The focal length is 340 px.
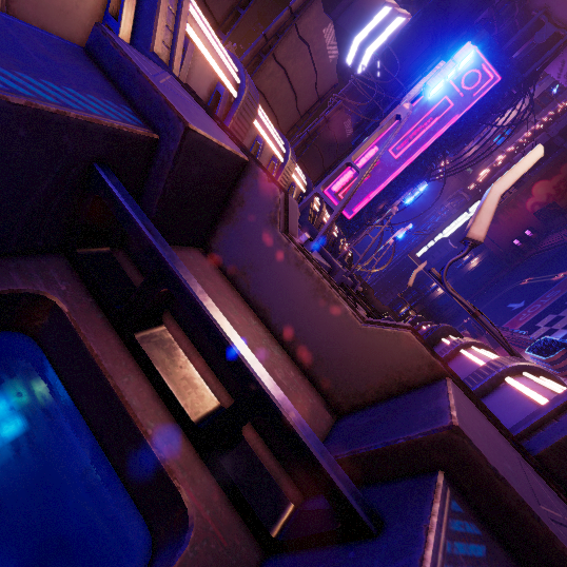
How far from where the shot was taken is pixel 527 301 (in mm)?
23050

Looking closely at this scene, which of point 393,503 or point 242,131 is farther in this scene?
point 242,131

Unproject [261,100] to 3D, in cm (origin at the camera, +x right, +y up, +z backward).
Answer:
(-64, 541, -1008)

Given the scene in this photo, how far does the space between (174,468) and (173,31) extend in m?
2.97

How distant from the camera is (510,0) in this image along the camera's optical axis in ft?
67.4

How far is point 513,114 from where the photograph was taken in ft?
134

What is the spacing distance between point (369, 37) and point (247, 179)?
189 ft

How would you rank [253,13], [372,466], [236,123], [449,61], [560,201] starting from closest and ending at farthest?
[372,466] → [236,123] → [449,61] → [560,201] → [253,13]

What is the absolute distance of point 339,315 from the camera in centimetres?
172

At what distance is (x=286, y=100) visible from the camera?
1082 centimetres

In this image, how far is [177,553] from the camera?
3.16 feet

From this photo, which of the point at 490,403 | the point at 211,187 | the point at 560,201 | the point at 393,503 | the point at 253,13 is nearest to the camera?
the point at 393,503

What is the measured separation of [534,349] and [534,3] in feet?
72.3

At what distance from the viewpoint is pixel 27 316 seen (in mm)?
1290

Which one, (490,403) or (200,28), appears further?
(200,28)

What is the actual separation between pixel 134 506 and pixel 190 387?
0.43m

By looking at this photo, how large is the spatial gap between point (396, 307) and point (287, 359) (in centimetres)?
4442

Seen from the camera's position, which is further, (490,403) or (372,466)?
(490,403)

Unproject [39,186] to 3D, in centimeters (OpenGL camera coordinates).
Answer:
(-87, 35, -121)

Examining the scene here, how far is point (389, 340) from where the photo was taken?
164 cm

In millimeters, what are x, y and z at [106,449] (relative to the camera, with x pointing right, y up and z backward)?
(-641, -603, -1214)

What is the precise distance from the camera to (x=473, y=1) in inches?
777

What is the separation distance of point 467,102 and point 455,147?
8.33 ft
